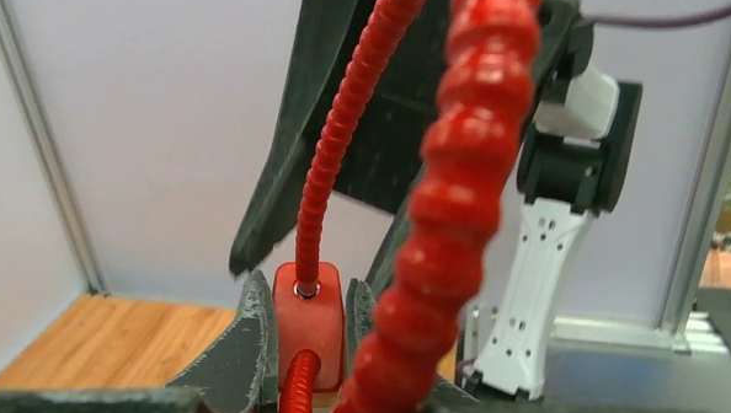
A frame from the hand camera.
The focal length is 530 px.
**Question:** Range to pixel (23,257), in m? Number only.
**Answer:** 0.863

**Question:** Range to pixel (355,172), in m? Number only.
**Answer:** 0.224

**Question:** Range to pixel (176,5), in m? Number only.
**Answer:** 0.753

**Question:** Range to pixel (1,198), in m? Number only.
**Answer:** 0.819

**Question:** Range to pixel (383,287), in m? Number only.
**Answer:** 0.160

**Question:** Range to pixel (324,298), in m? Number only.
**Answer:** 0.124

